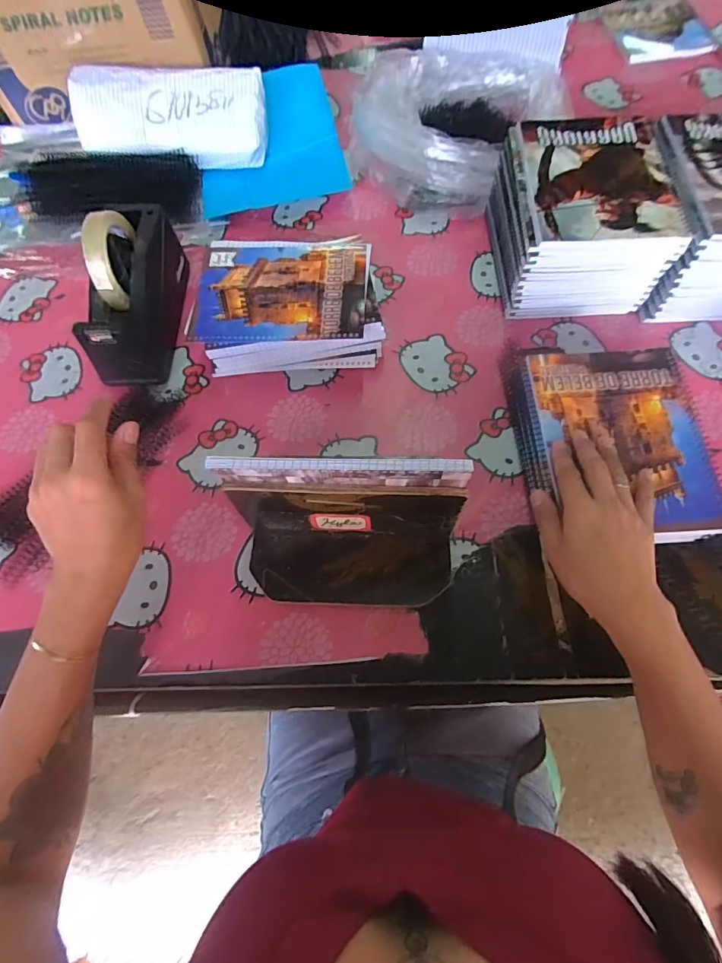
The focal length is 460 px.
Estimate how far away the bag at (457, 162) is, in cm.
66.8
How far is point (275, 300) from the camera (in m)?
0.528
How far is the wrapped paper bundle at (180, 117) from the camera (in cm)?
68.2
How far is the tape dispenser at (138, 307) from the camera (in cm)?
53.7
